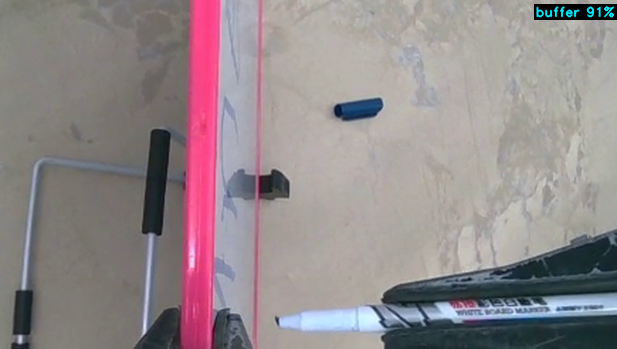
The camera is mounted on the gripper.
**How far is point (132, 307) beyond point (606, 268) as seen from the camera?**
In this image, point (132, 307) is behind point (606, 268) by roughly 0.182 meters.

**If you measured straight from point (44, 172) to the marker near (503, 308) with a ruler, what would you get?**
The straight-line distance between point (44, 172) and the marker near (503, 308) is 0.279 meters.

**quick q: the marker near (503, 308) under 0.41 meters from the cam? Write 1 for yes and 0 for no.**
1

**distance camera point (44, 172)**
In this image, the depth of point (44, 172) is roughly 0.361 meters.

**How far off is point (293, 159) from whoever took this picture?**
Seen from the camera, point (293, 159) lies at a depth of 0.462 meters.

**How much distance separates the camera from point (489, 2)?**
Seen from the camera, point (489, 2) lies at a depth of 0.610 meters.

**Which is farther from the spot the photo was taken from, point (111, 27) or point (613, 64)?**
Of point (111, 27) and point (613, 64), the camera is farther from point (613, 64).

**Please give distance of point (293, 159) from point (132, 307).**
From point (293, 159) to point (132, 307) it is 0.163 meters.

